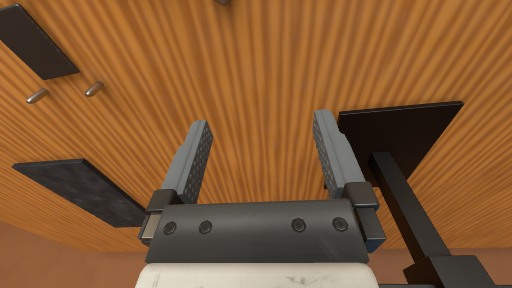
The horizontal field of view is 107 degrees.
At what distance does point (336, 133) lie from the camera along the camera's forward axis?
0.336 feet

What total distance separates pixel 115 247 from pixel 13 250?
4.535 ft

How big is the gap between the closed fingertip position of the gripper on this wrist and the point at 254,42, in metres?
0.313

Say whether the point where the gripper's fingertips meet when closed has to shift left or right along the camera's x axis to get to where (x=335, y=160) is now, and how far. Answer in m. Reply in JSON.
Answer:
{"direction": "right", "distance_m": 0.035}

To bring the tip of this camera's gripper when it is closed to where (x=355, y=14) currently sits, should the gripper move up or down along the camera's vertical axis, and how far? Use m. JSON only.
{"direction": "up", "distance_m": 0.217}

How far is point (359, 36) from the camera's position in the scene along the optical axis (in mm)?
368

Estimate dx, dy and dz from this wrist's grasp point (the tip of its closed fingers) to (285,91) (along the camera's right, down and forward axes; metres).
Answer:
(0.067, -0.111, 0.327)

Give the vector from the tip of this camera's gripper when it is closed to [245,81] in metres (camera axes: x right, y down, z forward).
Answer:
(-0.027, -0.130, 0.311)

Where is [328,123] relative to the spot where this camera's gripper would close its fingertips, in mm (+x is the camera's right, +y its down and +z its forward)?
(38, 2, -21)

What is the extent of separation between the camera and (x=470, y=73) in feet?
1.358

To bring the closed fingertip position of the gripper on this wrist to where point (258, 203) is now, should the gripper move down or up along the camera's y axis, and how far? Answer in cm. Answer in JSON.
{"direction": "down", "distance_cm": 3.5}

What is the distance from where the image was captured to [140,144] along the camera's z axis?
1.981 feet

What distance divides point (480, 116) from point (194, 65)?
71.9cm

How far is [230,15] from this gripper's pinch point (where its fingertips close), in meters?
0.314

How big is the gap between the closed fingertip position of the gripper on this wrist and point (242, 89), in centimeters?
34.8

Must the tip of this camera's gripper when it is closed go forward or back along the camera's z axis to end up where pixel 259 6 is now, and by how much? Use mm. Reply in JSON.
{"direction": "forward", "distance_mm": 208}

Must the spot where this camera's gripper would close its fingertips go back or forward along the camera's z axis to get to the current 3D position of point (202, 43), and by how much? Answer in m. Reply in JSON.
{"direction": "forward", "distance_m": 0.255}

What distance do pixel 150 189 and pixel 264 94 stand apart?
64.7 cm

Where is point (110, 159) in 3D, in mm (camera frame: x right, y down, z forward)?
(-500, 53, 663)

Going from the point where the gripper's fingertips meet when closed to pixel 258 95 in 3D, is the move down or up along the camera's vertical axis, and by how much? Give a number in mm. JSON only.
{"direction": "up", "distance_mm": 104}
